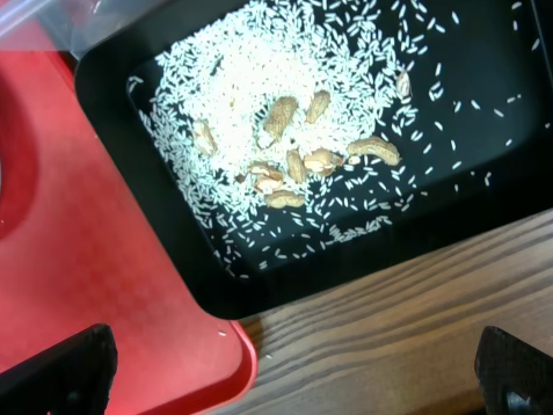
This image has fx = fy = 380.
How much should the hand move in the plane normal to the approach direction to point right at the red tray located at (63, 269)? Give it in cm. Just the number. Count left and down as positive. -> 18.5, 9.8
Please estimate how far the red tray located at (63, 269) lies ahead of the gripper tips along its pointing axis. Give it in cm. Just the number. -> 17.5
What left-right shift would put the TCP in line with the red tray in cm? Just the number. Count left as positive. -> 18.5
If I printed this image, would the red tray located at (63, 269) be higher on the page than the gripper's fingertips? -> yes
